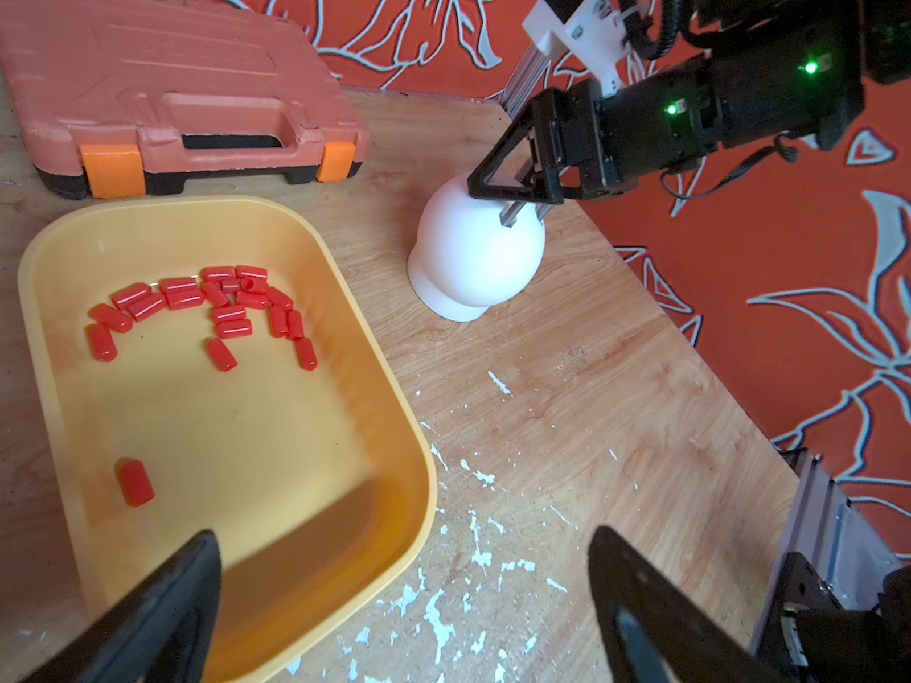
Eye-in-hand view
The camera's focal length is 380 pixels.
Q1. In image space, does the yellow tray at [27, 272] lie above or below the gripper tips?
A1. above

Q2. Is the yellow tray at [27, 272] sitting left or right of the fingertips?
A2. left

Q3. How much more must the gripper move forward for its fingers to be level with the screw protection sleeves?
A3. 20 cm

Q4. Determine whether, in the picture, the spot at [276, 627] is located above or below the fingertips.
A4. below

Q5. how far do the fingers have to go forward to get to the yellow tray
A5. 12 cm

